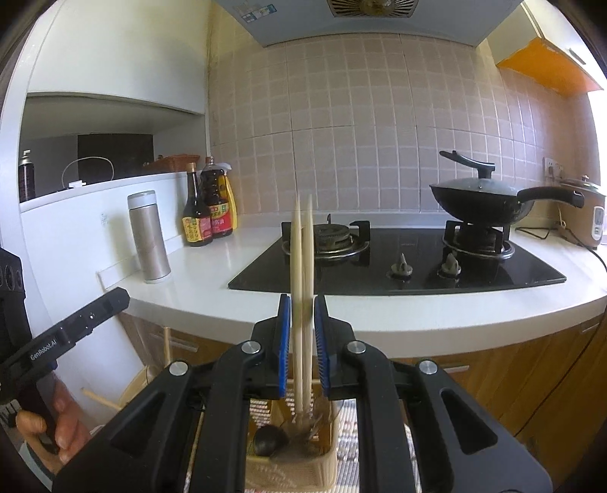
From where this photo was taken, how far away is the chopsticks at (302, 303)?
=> ~11 cm.
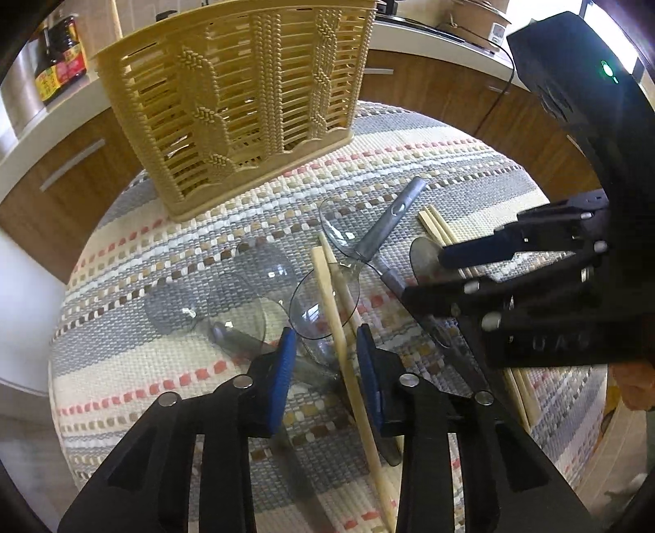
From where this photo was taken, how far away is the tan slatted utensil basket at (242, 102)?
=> ~12 cm.
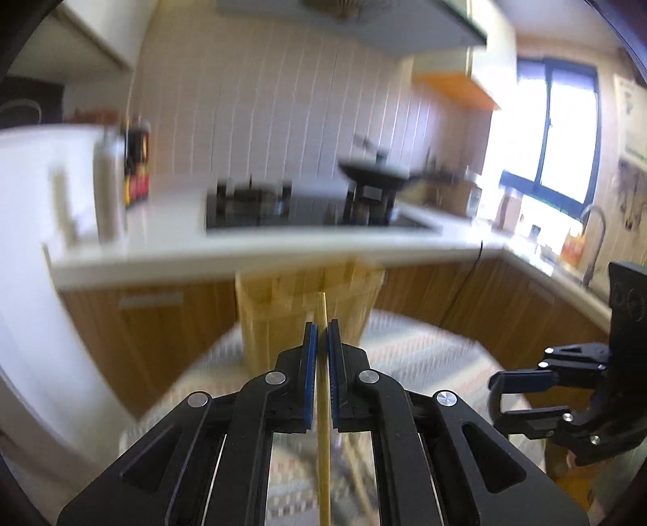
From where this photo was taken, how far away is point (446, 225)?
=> ~89 cm.
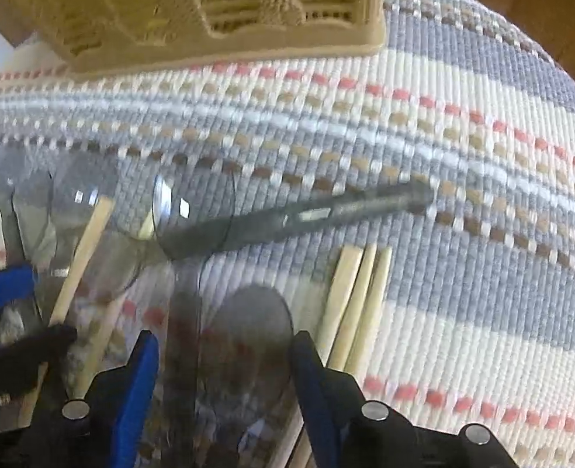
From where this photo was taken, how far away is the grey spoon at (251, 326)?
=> ~12 cm.
